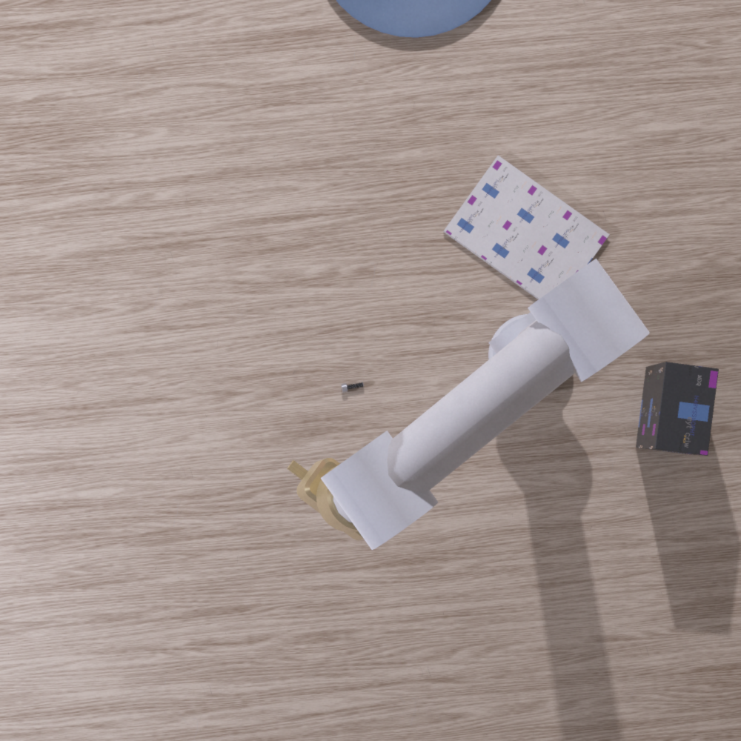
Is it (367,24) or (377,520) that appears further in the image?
(367,24)

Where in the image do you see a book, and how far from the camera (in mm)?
[524, 230], 2454 mm

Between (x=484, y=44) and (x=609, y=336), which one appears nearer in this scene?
(x=609, y=336)

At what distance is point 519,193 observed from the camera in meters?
2.456

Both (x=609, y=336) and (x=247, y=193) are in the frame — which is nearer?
(x=609, y=336)

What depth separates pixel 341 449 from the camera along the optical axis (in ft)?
8.063

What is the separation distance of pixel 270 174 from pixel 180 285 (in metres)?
0.186

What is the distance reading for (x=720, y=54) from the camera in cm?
246.8

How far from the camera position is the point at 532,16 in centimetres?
247.2

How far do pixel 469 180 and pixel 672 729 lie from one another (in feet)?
2.471

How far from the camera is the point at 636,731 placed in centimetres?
244.1

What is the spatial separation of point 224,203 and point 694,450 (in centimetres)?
68.6

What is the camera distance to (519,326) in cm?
230.7

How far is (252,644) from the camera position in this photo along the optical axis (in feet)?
8.041

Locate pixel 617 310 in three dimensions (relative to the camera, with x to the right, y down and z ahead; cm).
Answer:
(22.9, -5.6, 176.2)

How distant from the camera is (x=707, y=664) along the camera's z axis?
8.014 ft

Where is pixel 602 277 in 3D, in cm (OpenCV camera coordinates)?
(21.6, -8.7, 177.2)

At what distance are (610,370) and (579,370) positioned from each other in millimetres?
690
